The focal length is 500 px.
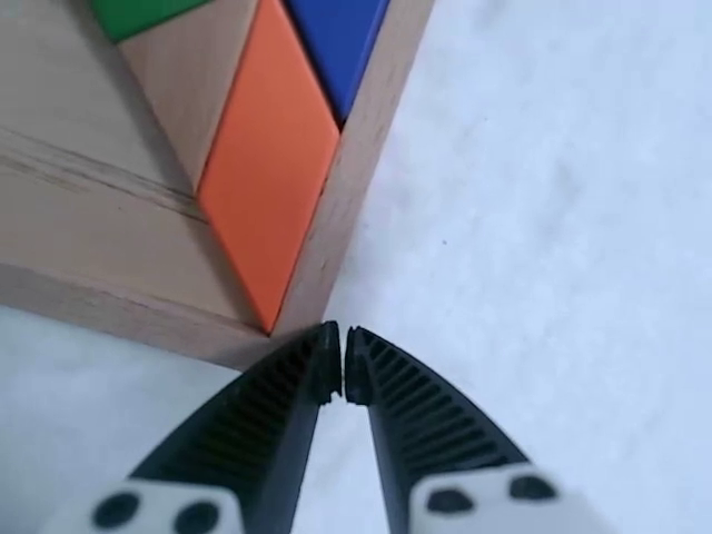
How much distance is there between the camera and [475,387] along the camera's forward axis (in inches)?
5.28

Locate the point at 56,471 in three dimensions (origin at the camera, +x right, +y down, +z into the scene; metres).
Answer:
(-0.073, 0.053, 0.126)

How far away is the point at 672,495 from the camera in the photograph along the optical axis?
145 mm

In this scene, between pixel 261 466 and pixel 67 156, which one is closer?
pixel 261 466

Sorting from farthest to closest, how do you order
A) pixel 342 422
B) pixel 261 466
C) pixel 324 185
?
1. pixel 342 422
2. pixel 324 185
3. pixel 261 466

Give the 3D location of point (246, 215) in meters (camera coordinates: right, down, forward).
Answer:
(-0.023, -0.010, 0.111)

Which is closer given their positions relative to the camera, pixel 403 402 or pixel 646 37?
pixel 403 402

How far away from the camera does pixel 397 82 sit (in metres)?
0.110

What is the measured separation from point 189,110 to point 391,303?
0.212 ft

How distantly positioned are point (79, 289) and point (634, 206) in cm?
13.6

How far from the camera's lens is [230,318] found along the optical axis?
0.393ft

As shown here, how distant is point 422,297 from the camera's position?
128 mm

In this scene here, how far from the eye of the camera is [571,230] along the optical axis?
129 millimetres

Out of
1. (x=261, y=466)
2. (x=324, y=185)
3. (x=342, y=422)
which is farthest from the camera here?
(x=342, y=422)

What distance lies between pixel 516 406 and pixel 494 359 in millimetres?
15

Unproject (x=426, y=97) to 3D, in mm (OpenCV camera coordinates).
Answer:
(18, -39, 120)

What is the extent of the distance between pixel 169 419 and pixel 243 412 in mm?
42

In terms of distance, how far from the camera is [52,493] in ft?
0.417

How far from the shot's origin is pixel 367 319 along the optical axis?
12.8 centimetres

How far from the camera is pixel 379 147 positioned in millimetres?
112

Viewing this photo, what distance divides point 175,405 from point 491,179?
0.317ft

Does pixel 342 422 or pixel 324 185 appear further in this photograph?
pixel 342 422

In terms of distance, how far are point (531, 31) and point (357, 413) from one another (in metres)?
0.103
